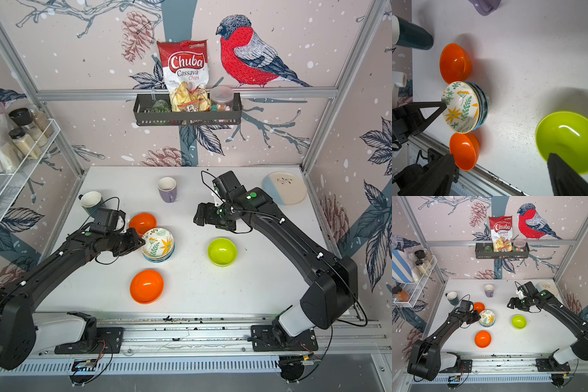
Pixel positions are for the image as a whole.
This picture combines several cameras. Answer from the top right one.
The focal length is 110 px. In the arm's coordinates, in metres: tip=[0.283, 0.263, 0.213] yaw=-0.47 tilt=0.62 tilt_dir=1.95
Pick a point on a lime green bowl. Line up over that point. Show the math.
Lime green bowl: pixel (569, 141)
Spot straight below the gripper: (539, 114)
Gap right in the picture ~ 0.064 m
Gap up in the picture ~ -0.047 m
Picture right, in the arm's axes = (cos(yaw), sin(yaw)) = (cos(-0.47), sin(-0.47)) = (0.892, -0.453)
Picture up, in the arm's axes = (-sin(yaw), cos(yaw)) = (0.453, 0.892)
Move = gap right * picture right + gap up * picture up = 0.064 * (0.892, -0.453) + (-0.047) * (0.453, 0.892) = (0.036, -0.071) m
Target = tip + move = (0.283, 0.263) + (0.036, -0.071) = (0.319, 0.192) m
Distance to move = sqrt(0.036**2 + (-0.071)**2) = 0.080 m
Lined up before the move (within 0.02 m)? 0.080 >= 0.02, so no
